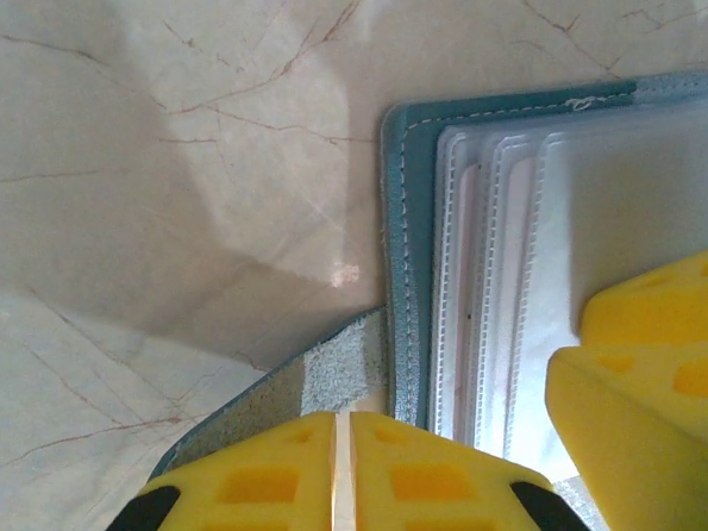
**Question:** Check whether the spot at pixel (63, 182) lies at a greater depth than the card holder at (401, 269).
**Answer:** No.

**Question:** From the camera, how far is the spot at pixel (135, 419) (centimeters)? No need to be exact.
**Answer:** In this image, the depth of the spot at pixel (135, 419) is roughly 9 centimeters.

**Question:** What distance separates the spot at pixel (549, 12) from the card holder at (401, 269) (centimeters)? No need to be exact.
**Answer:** The Euclidean distance from the spot at pixel (549, 12) to the card holder at (401, 269) measures 6 centimeters.

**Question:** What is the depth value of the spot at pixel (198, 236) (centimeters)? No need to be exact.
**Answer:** Measured from the camera, the spot at pixel (198, 236) is 8 centimeters away.

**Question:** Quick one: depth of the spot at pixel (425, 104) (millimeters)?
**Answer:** The camera sees the spot at pixel (425, 104) at a depth of 84 millimeters.

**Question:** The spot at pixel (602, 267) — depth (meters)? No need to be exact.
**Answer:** Measured from the camera, the spot at pixel (602, 267) is 0.11 meters away.

